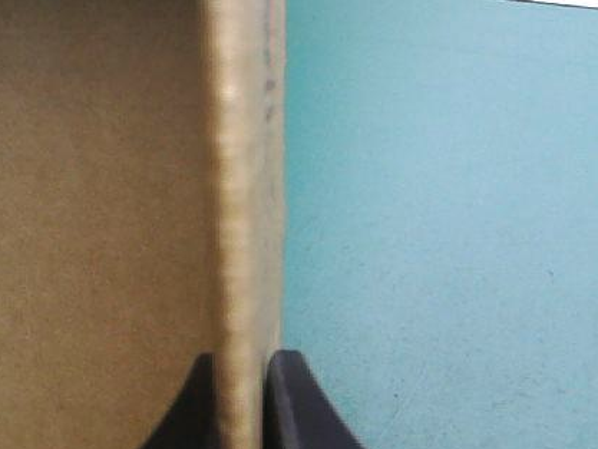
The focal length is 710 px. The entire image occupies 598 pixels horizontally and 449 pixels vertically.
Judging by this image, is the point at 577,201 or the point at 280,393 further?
the point at 577,201

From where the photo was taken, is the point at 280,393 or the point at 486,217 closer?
the point at 280,393

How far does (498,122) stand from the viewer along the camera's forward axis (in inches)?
19.05

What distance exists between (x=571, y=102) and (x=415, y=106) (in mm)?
100

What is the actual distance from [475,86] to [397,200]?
0.105 meters

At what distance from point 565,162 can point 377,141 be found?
11.7 centimetres

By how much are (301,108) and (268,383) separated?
1.342 ft

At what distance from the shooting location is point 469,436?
15.44 inches

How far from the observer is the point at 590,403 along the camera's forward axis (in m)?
0.397

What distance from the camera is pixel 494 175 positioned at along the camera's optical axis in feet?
1.524

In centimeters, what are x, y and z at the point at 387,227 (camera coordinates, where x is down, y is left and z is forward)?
(0.2, -5.6, 45.3)

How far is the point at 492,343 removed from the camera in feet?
1.363

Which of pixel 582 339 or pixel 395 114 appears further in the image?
pixel 395 114

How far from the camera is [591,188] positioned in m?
0.456

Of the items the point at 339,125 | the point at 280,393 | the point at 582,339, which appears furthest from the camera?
the point at 339,125

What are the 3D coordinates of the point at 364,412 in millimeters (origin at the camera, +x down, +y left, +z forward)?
(105, -36, 401)

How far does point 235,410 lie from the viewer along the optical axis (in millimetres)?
93

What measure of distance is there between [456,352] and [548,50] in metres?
0.232

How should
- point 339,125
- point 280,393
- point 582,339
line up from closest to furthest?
point 280,393
point 582,339
point 339,125

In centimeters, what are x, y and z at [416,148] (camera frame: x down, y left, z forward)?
(-5.1, -7.8, 47.8)

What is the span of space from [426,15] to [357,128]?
0.373ft

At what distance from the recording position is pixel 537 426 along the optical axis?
393 millimetres

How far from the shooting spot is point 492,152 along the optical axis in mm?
473
